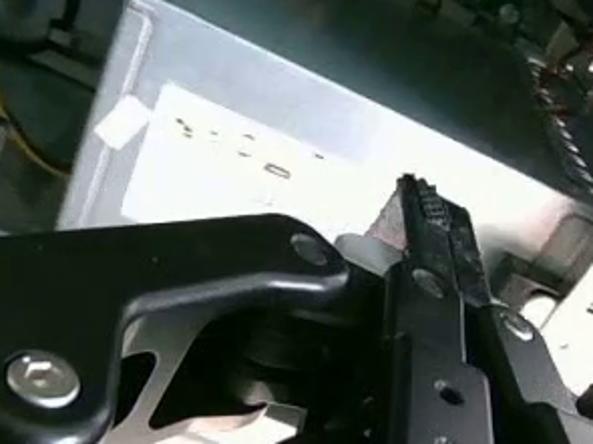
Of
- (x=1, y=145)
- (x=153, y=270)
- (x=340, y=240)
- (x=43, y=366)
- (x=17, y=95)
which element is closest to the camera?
(x=43, y=366)

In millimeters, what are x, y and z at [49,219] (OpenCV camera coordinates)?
(-81, 0, 271)

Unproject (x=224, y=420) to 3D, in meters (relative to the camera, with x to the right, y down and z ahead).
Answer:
(-0.010, 0.028, 0.110)

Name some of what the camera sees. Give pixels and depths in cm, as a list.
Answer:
- power supply box [304,57]: 21.7 cm

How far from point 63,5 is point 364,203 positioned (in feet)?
0.67

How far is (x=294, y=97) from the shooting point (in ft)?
0.70

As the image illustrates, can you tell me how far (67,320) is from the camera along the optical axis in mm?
85

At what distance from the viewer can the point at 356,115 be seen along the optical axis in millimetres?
213

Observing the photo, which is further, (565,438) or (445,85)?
(445,85)

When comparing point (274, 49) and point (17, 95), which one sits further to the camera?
point (17, 95)

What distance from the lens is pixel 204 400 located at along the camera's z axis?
11.1 cm

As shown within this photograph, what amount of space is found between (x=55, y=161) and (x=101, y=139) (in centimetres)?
8.7

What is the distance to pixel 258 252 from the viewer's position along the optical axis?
11.0cm

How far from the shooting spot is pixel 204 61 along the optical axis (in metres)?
0.21

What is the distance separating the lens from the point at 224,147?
0.22 m

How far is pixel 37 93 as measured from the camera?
1.185ft

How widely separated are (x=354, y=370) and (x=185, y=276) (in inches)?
1.14

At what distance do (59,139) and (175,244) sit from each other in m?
0.25
